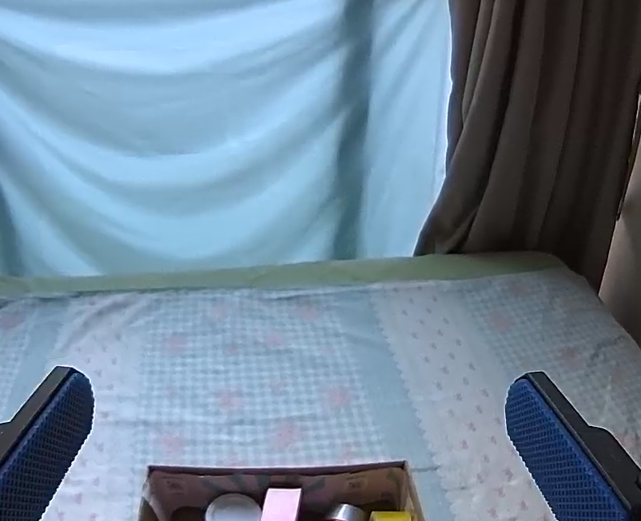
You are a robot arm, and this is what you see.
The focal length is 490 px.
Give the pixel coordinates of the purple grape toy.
I don't see the purple grape toy anywhere in the frame.

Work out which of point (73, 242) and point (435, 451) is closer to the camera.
Point (435, 451).

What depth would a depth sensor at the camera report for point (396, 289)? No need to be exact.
1030 millimeters.

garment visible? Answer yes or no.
No.

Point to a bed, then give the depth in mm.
(461, 368), 850 millimeters

